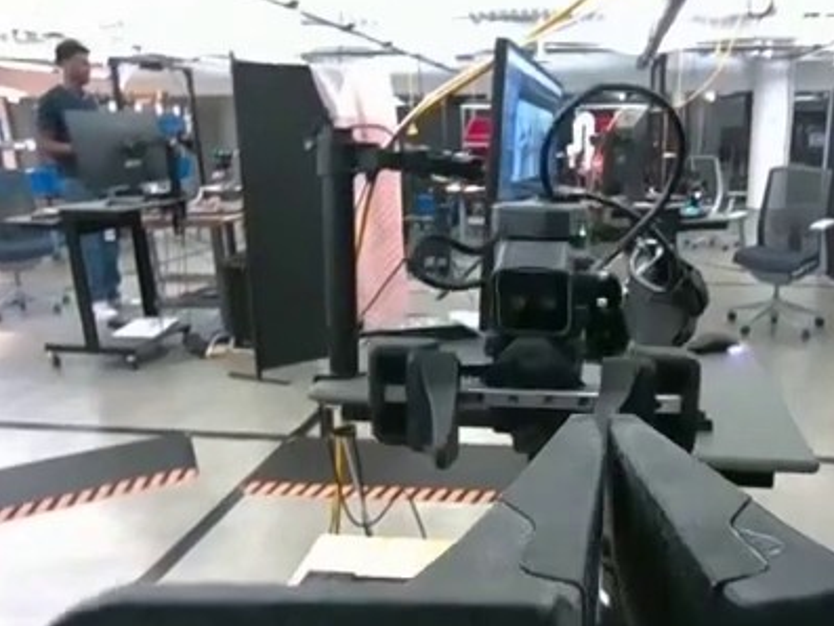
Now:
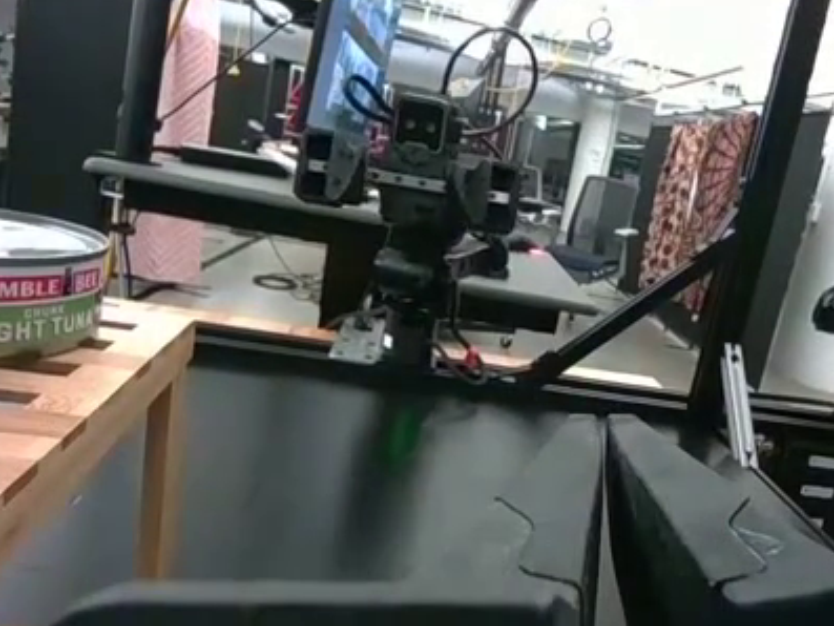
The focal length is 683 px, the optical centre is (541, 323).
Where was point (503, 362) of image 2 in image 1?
hidden
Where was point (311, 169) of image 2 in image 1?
hidden
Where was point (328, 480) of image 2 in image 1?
out of view
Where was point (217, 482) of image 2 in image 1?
out of view
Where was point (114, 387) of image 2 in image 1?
out of view
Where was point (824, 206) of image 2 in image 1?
out of view
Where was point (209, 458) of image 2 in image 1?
out of view
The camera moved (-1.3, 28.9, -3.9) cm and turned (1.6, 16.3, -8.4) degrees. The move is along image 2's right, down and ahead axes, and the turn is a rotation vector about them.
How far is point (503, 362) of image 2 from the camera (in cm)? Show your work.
In image 1: hidden, so can't triangulate
Estimated depth ~ 87.6 cm
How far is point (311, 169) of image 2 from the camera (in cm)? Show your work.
In image 1: hidden, so can't triangulate
Estimated depth ~ 55.9 cm
